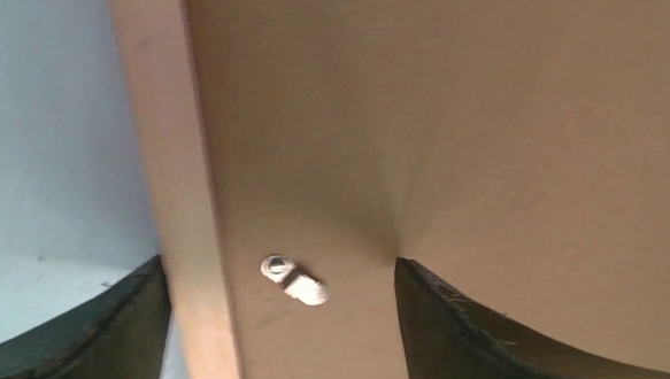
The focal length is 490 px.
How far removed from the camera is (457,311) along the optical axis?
99mm

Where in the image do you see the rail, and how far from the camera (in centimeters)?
(163, 141), 13.0 centimeters

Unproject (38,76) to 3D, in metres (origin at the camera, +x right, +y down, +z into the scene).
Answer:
(-0.074, -0.028, 0.119)

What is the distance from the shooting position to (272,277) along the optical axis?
0.149m

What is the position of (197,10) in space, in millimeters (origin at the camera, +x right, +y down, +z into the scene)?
(-34, -44, 120)

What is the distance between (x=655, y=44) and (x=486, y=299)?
92 mm

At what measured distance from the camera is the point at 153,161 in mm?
133

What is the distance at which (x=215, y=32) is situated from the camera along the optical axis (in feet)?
0.402

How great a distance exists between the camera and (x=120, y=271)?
0.473ft

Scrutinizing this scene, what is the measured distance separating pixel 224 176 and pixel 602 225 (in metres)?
0.126

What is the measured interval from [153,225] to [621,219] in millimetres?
152

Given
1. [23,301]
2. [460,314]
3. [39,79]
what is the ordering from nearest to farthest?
[460,314]
[39,79]
[23,301]

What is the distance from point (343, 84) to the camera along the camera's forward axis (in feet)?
0.439

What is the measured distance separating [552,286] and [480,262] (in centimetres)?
3.2

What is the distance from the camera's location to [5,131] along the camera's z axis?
121 mm

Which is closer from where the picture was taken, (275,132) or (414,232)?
(275,132)

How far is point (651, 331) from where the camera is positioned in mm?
198

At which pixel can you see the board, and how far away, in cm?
(497, 107), 14.6 cm

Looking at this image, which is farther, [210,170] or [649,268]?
[649,268]
